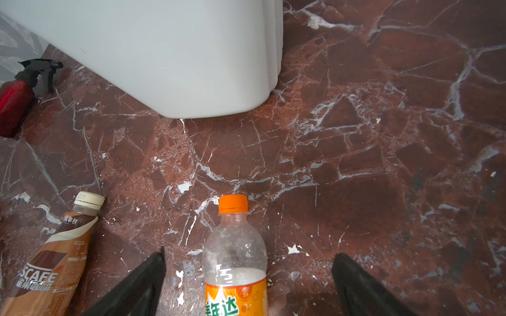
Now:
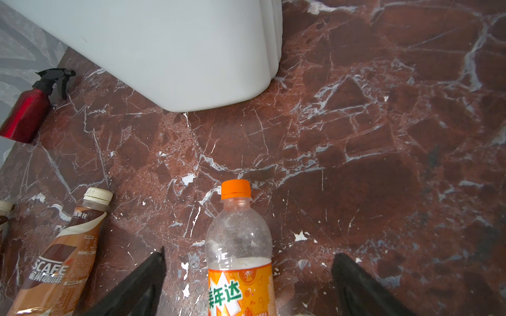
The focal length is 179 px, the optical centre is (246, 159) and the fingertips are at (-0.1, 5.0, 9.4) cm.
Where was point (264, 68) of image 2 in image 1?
[264, 83]
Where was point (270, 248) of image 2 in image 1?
[264, 261]
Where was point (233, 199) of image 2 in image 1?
[230, 214]
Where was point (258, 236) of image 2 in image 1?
[252, 247]
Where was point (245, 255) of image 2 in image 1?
[240, 265]
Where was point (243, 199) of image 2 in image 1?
[240, 214]
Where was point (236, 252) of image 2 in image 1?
[231, 263]
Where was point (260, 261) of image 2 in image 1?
[255, 276]
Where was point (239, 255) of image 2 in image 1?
[234, 266]
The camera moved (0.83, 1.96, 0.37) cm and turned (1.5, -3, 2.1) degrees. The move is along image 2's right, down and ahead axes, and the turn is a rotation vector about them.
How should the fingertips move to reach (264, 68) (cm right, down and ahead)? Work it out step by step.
Match in image 1: (264, 83)
Lens distortion: small
Without the rotation = (264, 83) rotated by (-1.5, 3, -2.1) degrees = (271, 87)
Parallax in y = 87 - 68 = 19 px
Pixels from centre = 87 - 159 = -72 px
Depth = (focal length * move down - pixels from centre * move ahead) / parallax = (179 * 1.96 - (-72) * 0.37) / 19 = (350.84 - (-26.64)) / 19 = 377.48 / 19 = 19.9 cm
Right of the camera ≈ 2.0 cm
Down from the camera ≈ -9.5 cm
Offset = (right, down, depth) - fingertips = (2.0, -9.5, 19.9) - (-0.1, 5.0, 9.4) = (2.1, -14.5, 10.5) cm
Between the fingers? no
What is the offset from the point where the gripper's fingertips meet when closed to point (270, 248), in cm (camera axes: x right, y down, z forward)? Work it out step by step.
Match in image 1: (264, 261)
Lens distortion: small
Without the rotation = (264, 261) rotated by (-1.5, 3, -2.1) degrees = (278, 267)
Parallax in y = 267 - 248 = 19 px
Pixels from centre = 267 - 159 = 108 px
Depth = (focal length * move down - pixels from centre * move ahead) / parallax = (179 * 1.96 - 108 * 0.37) / 19 = (350.84 - 39.96) / 19 = 310.88 / 19 = 16.4 cm
Right of the camera ≈ 2.2 cm
Down from the camera ≈ 7.7 cm
Offset = (right, down, depth) - fingertips = (2.2, 7.7, 16.4) - (-0.1, 5.0, 9.4) = (2.3, 2.7, 7.0) cm
Between the fingers? no
